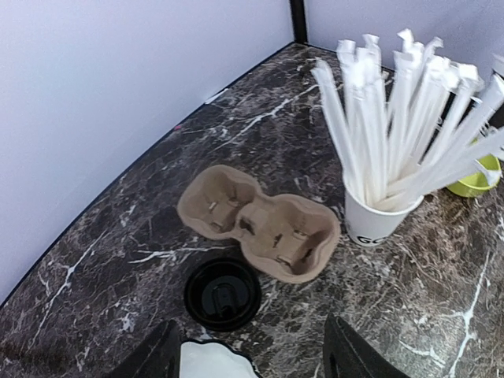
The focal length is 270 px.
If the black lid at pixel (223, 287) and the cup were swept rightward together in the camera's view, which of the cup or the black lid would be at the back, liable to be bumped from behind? the black lid
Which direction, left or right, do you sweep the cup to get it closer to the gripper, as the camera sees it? left
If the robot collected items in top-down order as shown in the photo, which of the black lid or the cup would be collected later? the black lid
